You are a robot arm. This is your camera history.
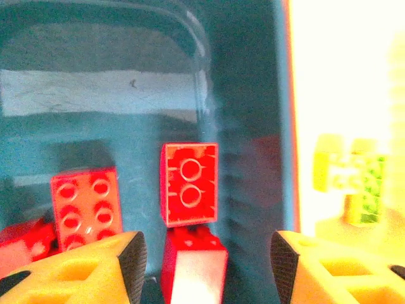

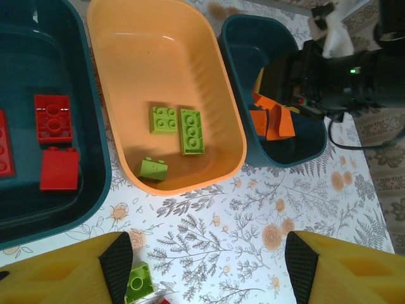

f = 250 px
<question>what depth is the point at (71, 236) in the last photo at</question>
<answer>Somewhere near 26.2 cm.</answer>
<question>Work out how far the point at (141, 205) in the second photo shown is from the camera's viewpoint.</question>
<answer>Around 30.5 cm.</answer>
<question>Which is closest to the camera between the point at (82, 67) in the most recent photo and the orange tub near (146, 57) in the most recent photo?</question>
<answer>Closer: the point at (82, 67) in the most recent photo</answer>
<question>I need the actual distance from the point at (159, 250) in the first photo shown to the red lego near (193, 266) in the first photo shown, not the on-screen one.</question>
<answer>I get 3.3 cm.</answer>
